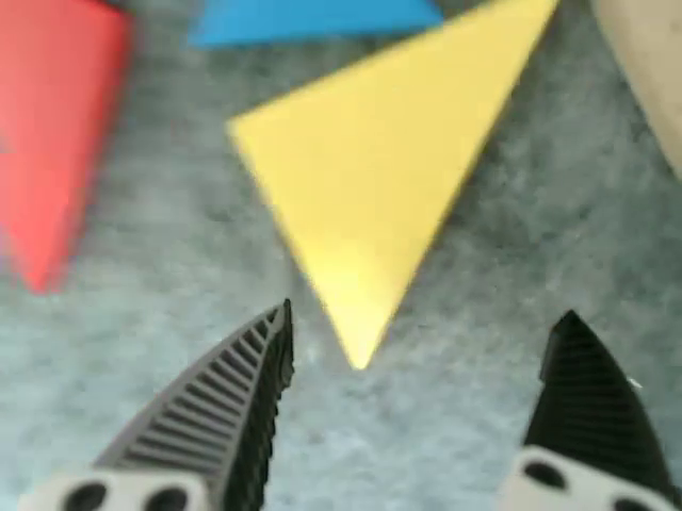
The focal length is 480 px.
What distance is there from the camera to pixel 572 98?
0.329 feet

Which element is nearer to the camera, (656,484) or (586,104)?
(656,484)

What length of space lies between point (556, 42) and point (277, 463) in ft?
0.438

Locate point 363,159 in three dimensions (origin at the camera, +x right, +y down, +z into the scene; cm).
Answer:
(0.7, -1.9, 10.1)

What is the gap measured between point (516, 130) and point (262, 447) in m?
0.082

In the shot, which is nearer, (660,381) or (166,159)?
(166,159)

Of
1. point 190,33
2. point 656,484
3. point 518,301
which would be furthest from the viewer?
point 518,301

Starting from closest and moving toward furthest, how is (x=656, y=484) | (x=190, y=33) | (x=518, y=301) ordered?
1. (x=656, y=484)
2. (x=190, y=33)
3. (x=518, y=301)

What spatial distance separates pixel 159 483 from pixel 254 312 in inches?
2.22

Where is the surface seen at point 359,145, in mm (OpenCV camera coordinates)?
(6, -22, 100)

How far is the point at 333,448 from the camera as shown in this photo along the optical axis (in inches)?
5.74

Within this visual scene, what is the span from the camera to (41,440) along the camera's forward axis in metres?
0.145

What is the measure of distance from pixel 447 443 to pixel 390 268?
0.069 meters

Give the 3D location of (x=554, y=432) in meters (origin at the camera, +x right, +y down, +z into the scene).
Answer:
(0.037, 0.030, 0.080)

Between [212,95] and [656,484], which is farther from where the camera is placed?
[212,95]

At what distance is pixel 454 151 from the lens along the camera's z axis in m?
0.100

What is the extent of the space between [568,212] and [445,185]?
33 millimetres

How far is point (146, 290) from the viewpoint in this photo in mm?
120

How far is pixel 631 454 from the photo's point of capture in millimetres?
75

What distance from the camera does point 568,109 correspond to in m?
0.101

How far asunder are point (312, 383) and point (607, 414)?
2.89 inches

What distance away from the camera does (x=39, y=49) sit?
0.086 m

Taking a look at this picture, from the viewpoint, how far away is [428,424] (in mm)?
143
